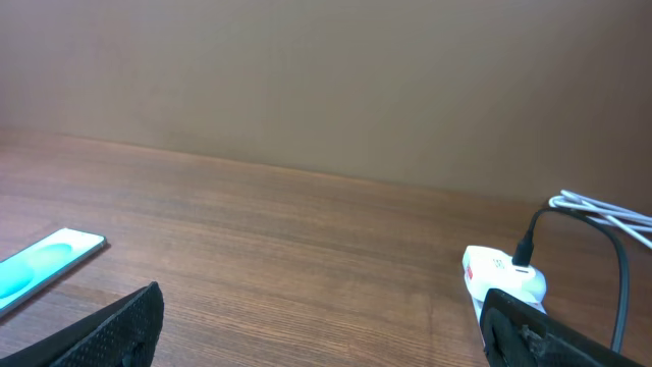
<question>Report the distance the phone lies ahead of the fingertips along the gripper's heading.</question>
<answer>approximately 20.8 centimetres</answer>
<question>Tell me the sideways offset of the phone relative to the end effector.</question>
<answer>left 30.2 centimetres</answer>
